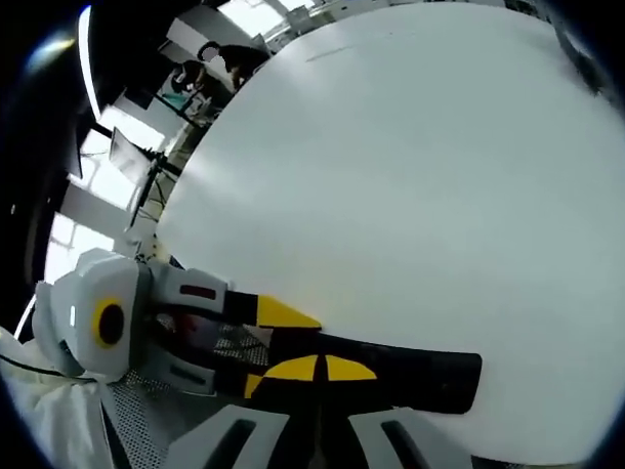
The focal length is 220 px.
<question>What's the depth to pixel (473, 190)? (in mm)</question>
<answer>about 124 mm</answer>
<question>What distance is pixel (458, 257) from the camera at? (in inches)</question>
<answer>about 4.6 in</answer>
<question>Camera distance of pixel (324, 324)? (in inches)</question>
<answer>about 6.0 in</answer>
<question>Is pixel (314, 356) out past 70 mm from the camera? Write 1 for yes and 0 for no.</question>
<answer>1</answer>
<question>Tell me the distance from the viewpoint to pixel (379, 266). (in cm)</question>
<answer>about 14.7 cm</answer>
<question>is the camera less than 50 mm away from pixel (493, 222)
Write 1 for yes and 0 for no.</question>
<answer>0</answer>
